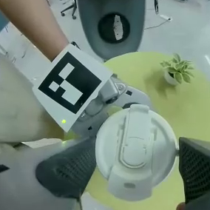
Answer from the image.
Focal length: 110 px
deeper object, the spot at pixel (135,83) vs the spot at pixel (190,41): The spot at pixel (190,41)
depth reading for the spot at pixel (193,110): 262 millimetres
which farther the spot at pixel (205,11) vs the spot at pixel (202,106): The spot at pixel (205,11)
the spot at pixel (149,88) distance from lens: 317 millimetres
